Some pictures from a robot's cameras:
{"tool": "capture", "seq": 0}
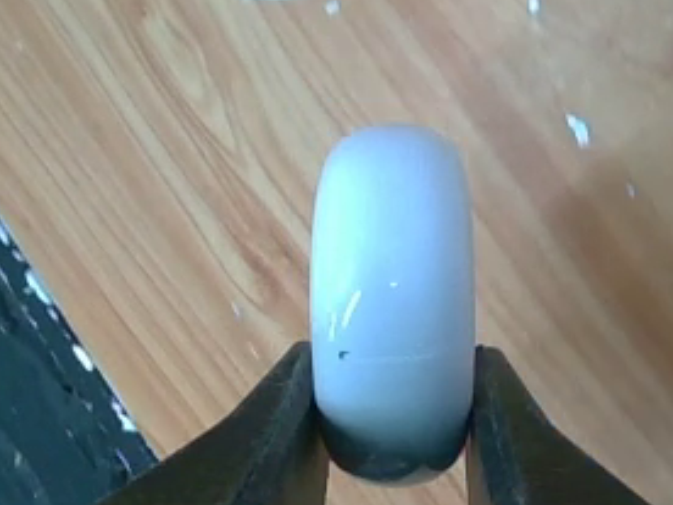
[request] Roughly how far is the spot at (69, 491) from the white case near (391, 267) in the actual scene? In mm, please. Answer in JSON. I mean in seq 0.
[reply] {"estimate_mm": 184}
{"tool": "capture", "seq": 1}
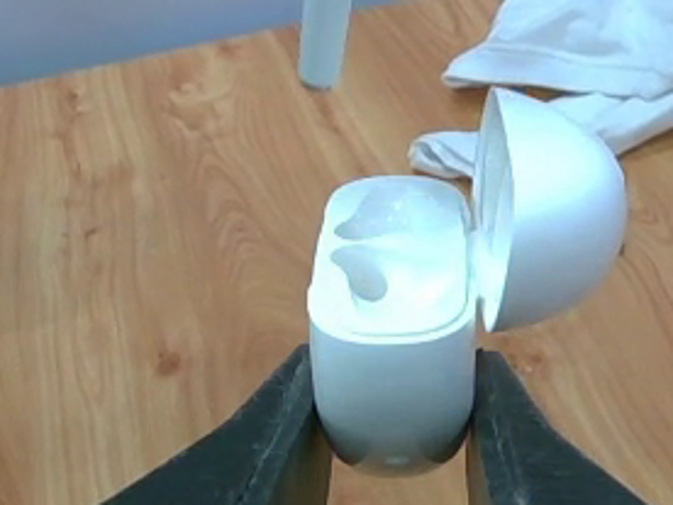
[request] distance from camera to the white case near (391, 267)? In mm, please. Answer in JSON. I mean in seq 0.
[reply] {"estimate_mm": 112}
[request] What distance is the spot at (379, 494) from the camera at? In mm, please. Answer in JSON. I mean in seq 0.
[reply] {"estimate_mm": 215}
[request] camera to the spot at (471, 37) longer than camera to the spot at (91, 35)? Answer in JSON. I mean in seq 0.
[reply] {"estimate": false}
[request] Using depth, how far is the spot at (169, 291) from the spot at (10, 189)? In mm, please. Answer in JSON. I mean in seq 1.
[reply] {"estimate_mm": 163}
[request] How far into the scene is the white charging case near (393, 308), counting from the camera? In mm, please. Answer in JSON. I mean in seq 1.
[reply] {"estimate_mm": 111}
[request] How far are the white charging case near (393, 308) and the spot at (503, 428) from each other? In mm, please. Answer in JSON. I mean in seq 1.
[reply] {"estimate_mm": 19}
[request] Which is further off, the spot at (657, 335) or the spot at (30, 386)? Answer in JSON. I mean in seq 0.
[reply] {"estimate": "spot at (30, 386)"}
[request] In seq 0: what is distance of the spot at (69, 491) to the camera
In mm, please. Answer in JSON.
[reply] {"estimate_mm": 266}
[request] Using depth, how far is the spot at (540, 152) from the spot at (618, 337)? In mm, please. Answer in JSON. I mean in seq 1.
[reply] {"estimate_mm": 359}
